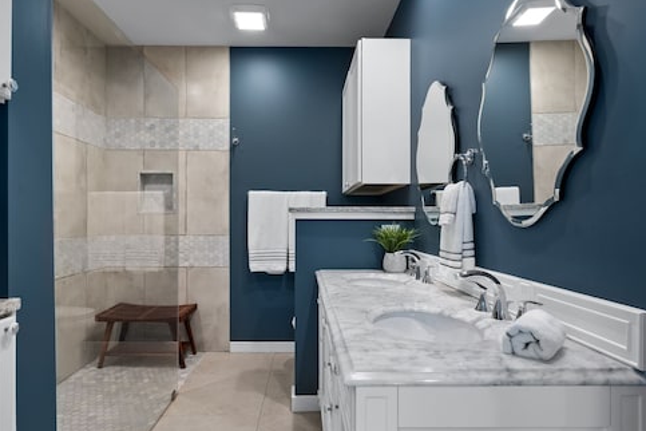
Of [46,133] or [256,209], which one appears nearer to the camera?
[46,133]

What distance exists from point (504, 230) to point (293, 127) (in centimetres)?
261

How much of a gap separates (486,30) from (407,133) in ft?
3.72

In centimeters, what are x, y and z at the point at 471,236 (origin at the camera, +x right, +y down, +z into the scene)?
(58, 8, 175)

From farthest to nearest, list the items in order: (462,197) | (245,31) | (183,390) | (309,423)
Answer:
(245,31) > (183,390) > (309,423) > (462,197)

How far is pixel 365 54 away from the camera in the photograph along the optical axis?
2.81 meters

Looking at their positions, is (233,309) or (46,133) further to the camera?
(233,309)

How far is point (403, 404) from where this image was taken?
33.9 inches

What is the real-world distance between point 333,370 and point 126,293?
4.53 feet

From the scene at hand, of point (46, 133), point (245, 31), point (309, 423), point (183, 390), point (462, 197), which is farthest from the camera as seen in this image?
point (245, 31)

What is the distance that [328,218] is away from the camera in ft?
8.69

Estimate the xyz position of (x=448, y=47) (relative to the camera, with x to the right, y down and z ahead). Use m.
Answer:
(0.58, -0.78, 2.12)

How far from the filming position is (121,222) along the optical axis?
2188 mm

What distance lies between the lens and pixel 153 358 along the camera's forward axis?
251 centimetres

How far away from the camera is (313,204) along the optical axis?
3766 mm

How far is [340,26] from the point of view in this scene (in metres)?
3.52

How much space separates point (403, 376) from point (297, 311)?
5.97ft

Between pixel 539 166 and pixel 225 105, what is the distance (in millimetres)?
3078

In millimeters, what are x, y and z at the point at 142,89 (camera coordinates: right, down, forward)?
(-1065, -742, 2608)

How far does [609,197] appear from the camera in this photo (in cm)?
103

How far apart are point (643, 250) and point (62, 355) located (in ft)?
6.40

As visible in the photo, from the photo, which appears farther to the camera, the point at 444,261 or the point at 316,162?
the point at 316,162

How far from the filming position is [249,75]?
388cm
